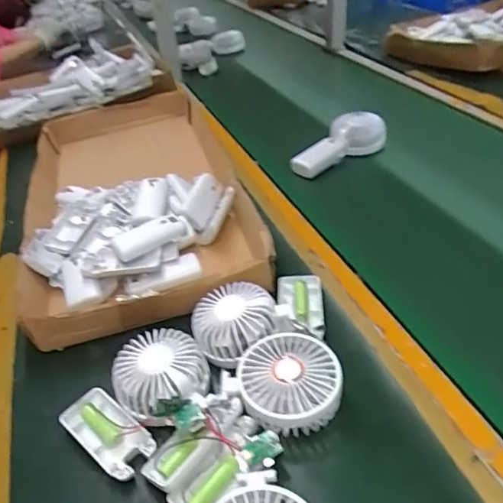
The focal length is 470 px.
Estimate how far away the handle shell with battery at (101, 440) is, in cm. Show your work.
Opposite edges: (67, 407), (134, 475)
Real span ~ 8.5 cm
Apparent span = sqrt((134 - 67)**2 + (475 - 407)**2) = 95 px
Distance from the camera = focal length * real span / apparent span = 470 * 8.5 / 95 = 42.1 cm
